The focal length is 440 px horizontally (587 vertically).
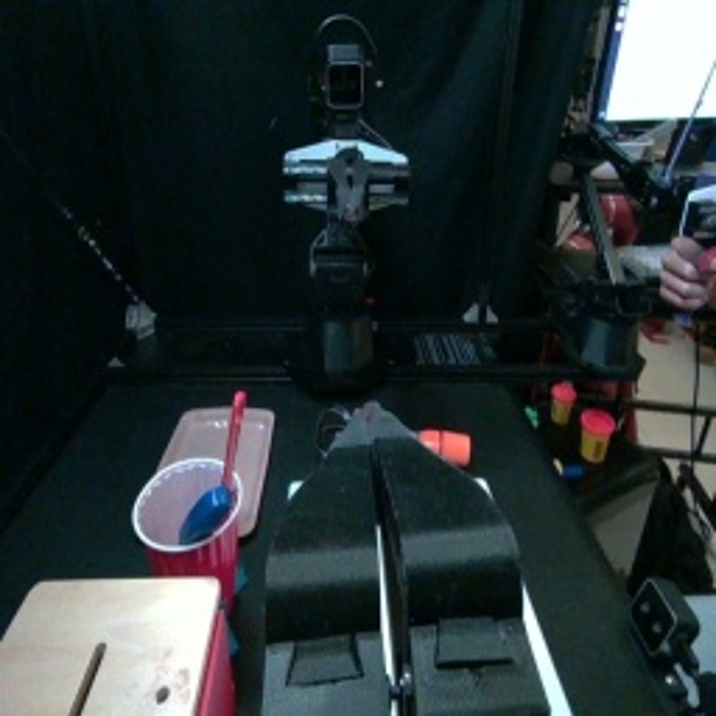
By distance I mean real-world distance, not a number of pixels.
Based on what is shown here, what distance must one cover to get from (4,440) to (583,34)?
110.6cm

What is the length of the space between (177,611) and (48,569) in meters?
0.310

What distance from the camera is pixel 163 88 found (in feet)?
2.914

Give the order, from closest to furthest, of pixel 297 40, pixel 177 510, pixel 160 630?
pixel 160 630, pixel 177 510, pixel 297 40

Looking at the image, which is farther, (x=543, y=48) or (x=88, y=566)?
(x=543, y=48)

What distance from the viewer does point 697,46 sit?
3.446ft

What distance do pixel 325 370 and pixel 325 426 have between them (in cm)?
15.3

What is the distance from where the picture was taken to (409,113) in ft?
3.054

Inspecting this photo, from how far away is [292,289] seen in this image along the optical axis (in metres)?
1.033

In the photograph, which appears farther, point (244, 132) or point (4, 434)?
point (244, 132)

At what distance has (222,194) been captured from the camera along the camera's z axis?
0.963 meters

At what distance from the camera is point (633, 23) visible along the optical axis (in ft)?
3.390

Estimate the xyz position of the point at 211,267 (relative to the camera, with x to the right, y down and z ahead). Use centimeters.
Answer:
(-34.3, -16.3, 101.2)

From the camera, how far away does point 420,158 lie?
0.948 meters

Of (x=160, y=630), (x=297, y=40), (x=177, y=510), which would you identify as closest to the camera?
(x=160, y=630)

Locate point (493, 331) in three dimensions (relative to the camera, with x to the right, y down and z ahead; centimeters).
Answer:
(30.0, -5.0, 98.0)

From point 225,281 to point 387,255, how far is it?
14.96 inches

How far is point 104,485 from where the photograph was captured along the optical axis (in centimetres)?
63.8

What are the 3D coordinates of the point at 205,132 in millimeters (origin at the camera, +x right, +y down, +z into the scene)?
(-325, -363, 922)

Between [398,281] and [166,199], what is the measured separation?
1.760ft

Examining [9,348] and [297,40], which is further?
[297,40]

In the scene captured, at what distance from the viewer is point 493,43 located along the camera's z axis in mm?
867

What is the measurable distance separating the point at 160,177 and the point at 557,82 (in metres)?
0.844
